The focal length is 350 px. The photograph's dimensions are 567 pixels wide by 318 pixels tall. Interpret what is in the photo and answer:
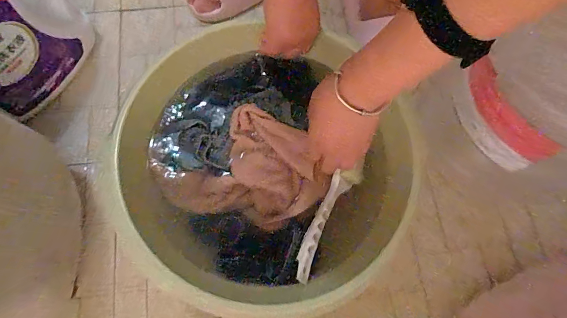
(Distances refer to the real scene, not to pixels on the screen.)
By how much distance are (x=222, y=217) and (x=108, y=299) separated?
0.21 meters

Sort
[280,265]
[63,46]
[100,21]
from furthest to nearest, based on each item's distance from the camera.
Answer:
[100,21] → [63,46] → [280,265]

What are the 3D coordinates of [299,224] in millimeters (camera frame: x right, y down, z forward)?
(21, 86, 467)

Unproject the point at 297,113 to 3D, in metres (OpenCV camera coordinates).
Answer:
(0.019, -0.063, 0.494)

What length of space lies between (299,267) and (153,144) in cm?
25.1

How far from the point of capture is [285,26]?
1.637ft

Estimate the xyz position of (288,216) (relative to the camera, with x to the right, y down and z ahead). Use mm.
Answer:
(7, 75, 469)

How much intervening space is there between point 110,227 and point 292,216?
0.28 metres

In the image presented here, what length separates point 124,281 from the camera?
51.5 cm

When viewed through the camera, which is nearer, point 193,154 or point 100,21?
point 193,154

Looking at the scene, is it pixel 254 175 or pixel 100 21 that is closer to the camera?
pixel 254 175

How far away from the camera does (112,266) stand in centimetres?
51.4

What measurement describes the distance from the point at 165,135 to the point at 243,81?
13.1 centimetres

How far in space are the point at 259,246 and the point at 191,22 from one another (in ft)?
1.43

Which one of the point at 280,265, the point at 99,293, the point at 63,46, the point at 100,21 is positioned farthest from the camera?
the point at 100,21

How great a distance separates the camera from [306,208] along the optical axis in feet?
1.55

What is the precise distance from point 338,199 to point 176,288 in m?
0.27

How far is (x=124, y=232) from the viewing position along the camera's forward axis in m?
0.53

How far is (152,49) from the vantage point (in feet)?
2.08

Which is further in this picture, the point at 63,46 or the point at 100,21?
the point at 100,21

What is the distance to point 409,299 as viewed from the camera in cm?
53.4

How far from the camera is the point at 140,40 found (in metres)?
0.65

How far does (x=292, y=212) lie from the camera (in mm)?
470
